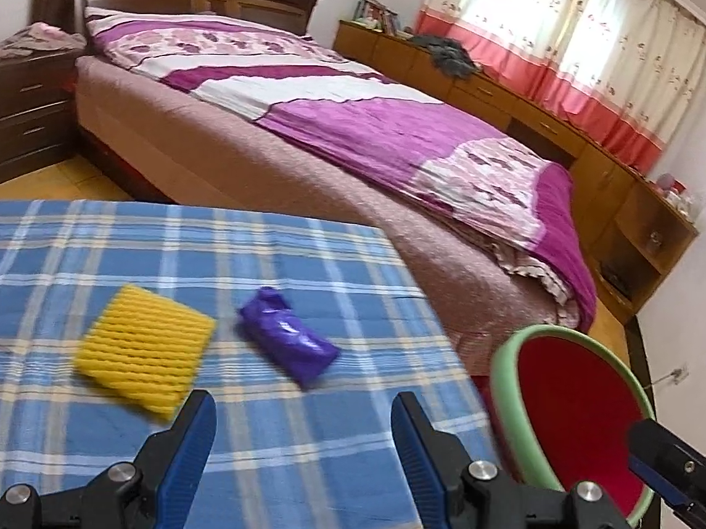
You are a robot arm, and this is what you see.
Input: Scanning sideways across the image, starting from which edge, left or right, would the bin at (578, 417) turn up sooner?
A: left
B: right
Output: B
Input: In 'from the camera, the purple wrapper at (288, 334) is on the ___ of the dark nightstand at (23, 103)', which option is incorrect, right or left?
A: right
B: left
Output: B
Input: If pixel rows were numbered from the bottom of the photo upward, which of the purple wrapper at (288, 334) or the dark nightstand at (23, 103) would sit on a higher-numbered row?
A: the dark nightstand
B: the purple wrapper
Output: A
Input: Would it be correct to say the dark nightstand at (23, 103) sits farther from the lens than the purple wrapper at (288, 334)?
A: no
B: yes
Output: B
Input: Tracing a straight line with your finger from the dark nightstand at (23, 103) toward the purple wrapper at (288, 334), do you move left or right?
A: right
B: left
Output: A
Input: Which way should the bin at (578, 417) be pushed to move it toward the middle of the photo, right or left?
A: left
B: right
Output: A
